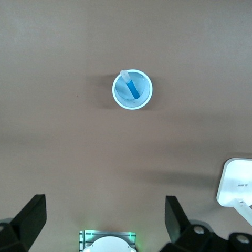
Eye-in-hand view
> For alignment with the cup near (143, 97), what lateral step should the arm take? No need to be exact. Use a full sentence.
With respect to the gripper tips, the lateral displacement of the cup near (143, 97) is 7cm to the right.
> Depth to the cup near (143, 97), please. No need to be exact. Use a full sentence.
The depth at the cup near (143, 97) is 51cm.
